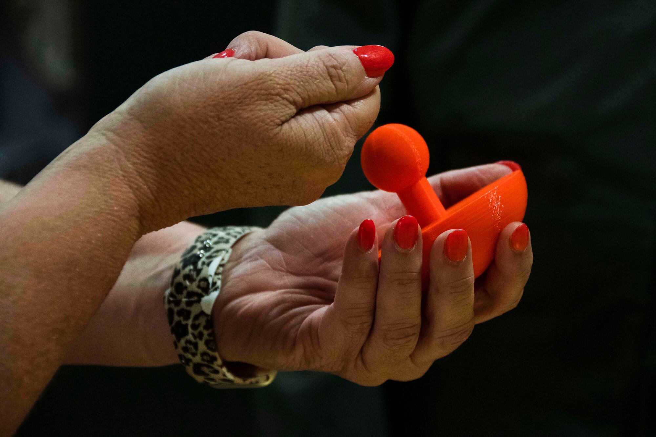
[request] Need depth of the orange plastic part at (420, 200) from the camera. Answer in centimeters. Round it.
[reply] 29
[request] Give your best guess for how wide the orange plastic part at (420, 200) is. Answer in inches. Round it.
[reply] 2
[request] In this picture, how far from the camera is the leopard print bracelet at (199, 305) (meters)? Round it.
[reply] 0.33
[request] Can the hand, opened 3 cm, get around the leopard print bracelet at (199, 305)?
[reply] yes
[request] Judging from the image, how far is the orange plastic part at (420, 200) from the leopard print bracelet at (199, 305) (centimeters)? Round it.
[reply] 11
